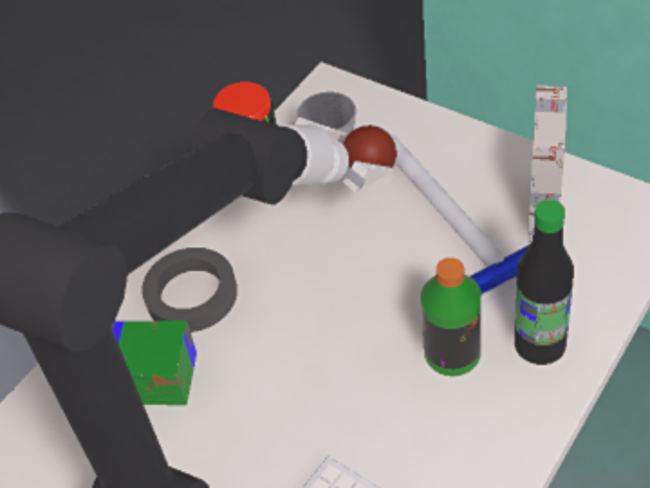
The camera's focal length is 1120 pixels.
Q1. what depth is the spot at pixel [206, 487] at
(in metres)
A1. 1.07 meters.

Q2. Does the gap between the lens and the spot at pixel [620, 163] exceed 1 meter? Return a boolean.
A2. True

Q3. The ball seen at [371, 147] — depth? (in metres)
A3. 1.30 meters.

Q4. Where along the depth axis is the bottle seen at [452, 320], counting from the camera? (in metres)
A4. 1.19 meters.

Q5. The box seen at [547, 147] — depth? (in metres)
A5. 1.25 meters.

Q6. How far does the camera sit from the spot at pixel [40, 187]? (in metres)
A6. 2.56 meters.

